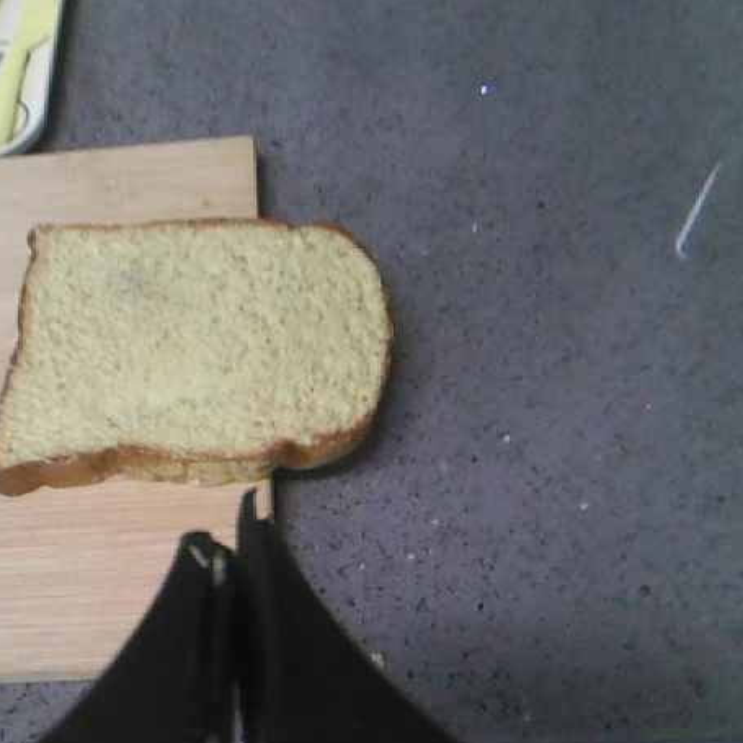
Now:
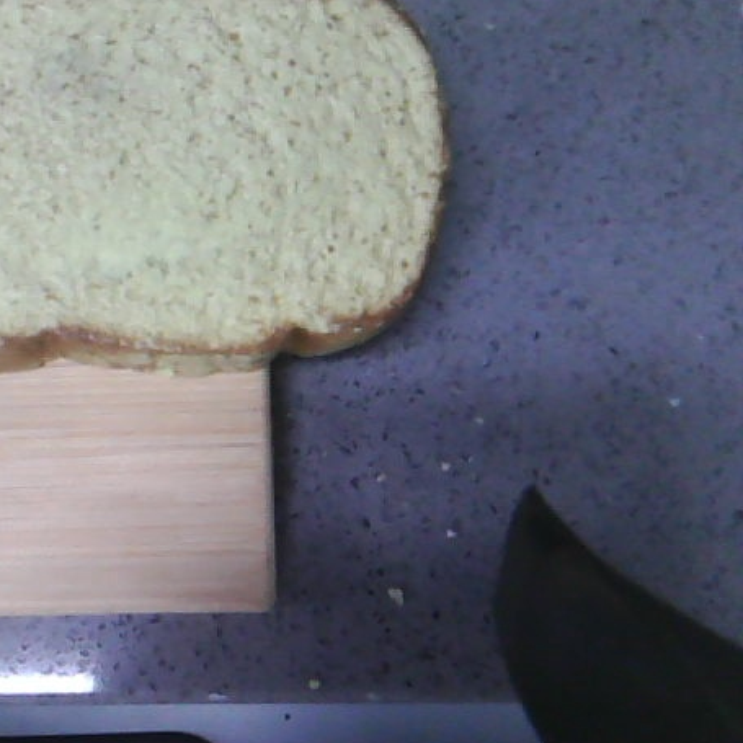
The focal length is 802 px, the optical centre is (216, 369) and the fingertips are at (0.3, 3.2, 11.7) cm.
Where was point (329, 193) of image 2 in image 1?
[309, 353]
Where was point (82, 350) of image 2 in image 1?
[133, 463]
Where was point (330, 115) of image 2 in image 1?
[309, 304]
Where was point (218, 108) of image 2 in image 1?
[231, 302]
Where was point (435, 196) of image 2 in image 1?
[384, 354]
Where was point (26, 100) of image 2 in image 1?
[100, 300]
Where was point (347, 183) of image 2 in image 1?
[321, 346]
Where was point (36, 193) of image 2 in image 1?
[105, 358]
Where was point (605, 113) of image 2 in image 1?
[511, 306]
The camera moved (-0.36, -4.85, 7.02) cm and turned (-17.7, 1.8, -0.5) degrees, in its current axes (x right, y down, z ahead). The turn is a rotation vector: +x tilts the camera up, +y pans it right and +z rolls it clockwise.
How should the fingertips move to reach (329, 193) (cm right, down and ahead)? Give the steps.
Same point in image 1: (309, 353)
Lens distortion: small
Without the rotation = (309, 353) rotated by (17.7, -1.8, 0.5) degrees = (289, 97)
Parallax in y = 97 - 193 = -96 px
Pixels from centre = 97 - 369 = -272 px
Depth = (focal length * move down - pixels from centre * move ahead) / parallax = (802 * (-4.85) - (-272) * 7.02) / (-96) = (-3889.7 - (-1909.44)) / (-96) = -1980.26 / (-96) = 20.6 cm
Right of the camera = (x - centre x) * depth / focal length = (329 - 216) * 20.6 / 802 = 2.9 cm
Down from the camera = (y - centre y) * depth / focal length = (193 - 369) * 20.6 / 802 = -4.5 cm
From the fingertips = (right, down, depth) - fingertips = (2.9, -4.5, 20.6) - (0.3, 3.2, 11.7) = (2.6, -7.7, 8.9) cm
Between the fingers? no
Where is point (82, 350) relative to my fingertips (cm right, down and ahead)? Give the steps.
Same point in image 1: (133, 463)
Lens distortion: small
Without the rotation = (133, 463) rotated by (17.7, -1.8, 0.5) degrees = (106, 212)
Parallax in y = 212 - 350 = -138 px
Pixels from centre = 212 - 369 = -157 px
Depth = (focal length * move down - pixels from centre * move ahead) / parallax = (802 * (-4.85) - (-157) * 7.02) / (-138) = (-3889.7 - (-1102.14)) / (-138) = -2787.56 / (-138) = 20.2 cm
Right of the camera = (x - centre x) * depth / focal length = (82 - 216) * 20.2 / 802 = -3.4 cm
Down from the camera = (y - centre y) * depth / focal length = (350 - 369) * 20.2 / 802 = -0.5 cm
From the fingertips = (right, down, depth) - fingertips = (-3.4, -0.5, 20.2) - (0.3, 3.2, 11.7) = (-3.7, -3.7, 8.5) cm
Between the fingers? no
